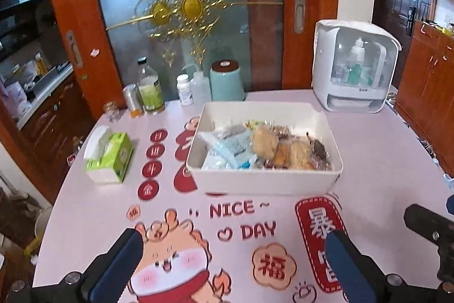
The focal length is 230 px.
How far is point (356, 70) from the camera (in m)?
0.580
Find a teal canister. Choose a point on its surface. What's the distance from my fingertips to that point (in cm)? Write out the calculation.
Where the fingertips would meet: at (230, 226), depth ≈ 13.1 cm
Teal canister: at (227, 82), depth ≈ 66.2 cm
Forward = object depth - fingertip depth = 66.2 - 13.1 = 53.1 cm
Right of the fingertips ≈ -1.0 cm
Down from the fingertips ≈ -30.2 cm
Distance = √(forward² + right² + down²) = √(53.1² + (-1.0)² + (-30.2)²) = 61.1 cm
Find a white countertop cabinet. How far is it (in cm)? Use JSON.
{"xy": [355, 67], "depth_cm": 57.5}
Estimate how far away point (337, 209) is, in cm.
44.5
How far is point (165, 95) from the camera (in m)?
0.797
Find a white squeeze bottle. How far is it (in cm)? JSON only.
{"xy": [198, 87], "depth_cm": 66.4}
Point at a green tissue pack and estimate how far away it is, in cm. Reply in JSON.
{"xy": [109, 158], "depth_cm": 50.3}
